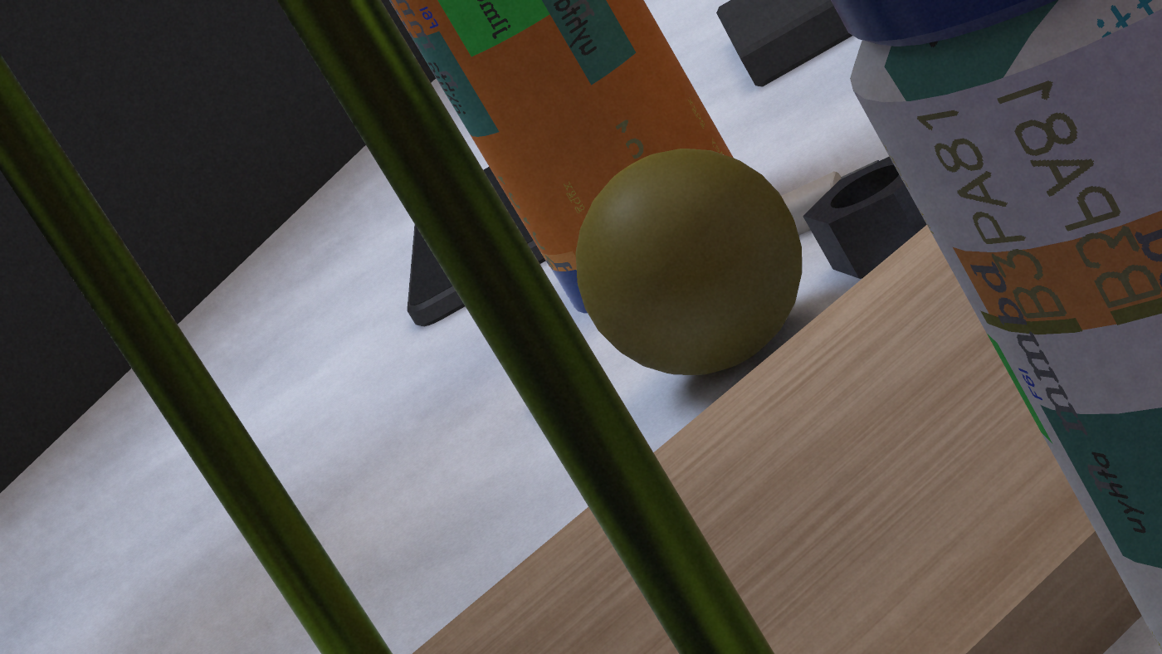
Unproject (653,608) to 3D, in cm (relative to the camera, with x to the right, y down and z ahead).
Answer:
(1.1, 4.2, 37.2)

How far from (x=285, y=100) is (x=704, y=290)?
57.8cm

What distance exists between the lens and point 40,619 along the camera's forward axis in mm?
768

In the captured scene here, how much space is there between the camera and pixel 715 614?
14.56 inches

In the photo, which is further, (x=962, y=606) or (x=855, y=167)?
(x=855, y=167)

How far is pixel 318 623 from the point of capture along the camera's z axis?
1.683ft

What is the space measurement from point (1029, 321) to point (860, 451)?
0.591 ft

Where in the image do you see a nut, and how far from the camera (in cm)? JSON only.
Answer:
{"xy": [864, 219], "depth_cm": 63.6}

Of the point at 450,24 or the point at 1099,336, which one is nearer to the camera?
the point at 1099,336

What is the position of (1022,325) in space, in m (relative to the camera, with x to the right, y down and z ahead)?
(0.056, 0.000, 0.320)

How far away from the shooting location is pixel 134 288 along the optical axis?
1.616ft

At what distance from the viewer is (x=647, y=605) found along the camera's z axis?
1.589 feet

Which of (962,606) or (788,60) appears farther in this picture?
(788,60)

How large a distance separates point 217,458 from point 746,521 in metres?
0.106

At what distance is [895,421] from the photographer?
0.500 metres

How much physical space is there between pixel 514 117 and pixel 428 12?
0.038 meters

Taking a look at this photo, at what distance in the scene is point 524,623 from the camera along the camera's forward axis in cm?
50.9

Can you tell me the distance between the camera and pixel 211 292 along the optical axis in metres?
1.073
